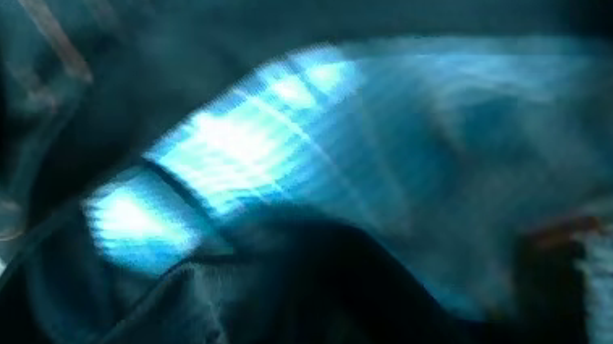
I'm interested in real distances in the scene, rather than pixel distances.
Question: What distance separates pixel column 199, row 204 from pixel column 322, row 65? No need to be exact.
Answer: Roughly 0.04m.

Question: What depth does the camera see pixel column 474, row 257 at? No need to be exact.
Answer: Roughly 0.13m.

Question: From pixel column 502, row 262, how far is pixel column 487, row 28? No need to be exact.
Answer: Roughly 0.05m.

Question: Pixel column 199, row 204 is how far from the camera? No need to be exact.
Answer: Roughly 0.12m.

